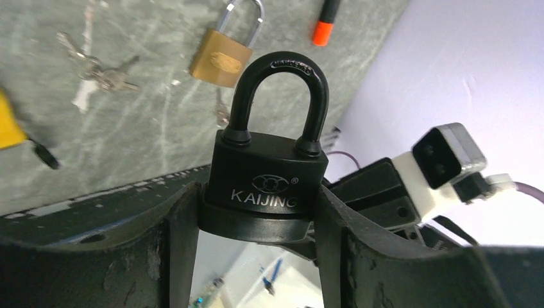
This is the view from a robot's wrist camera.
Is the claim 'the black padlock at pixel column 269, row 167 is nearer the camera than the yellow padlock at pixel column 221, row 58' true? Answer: yes
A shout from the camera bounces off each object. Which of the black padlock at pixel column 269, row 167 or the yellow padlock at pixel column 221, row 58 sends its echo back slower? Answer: the yellow padlock
